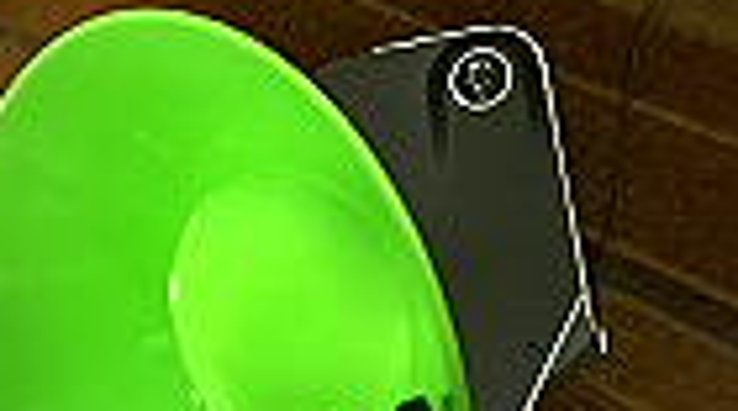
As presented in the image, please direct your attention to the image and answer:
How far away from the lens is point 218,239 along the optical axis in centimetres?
16.5

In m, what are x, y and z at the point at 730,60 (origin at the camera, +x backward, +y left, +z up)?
(-0.612, -0.454, 0.183)

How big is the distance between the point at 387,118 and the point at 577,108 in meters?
0.317

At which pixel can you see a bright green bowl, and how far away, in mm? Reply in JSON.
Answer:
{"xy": [187, 260], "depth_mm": 170}

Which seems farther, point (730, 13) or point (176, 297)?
point (730, 13)

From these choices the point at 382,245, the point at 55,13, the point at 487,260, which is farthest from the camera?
the point at 55,13

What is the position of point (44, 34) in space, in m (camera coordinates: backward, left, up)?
(-0.948, 0.654, 0.347)

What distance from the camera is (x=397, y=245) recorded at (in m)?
0.115

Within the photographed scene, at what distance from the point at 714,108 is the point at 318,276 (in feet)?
2.175

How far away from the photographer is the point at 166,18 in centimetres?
11.8

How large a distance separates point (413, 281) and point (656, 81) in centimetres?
66.9

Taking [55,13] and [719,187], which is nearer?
[719,187]

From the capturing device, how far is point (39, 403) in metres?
0.144

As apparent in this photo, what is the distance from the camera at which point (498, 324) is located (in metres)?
0.436

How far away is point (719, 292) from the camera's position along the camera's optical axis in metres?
0.609

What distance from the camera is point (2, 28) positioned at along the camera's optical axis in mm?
975

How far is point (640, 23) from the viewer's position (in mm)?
639

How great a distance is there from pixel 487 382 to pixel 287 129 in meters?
0.375
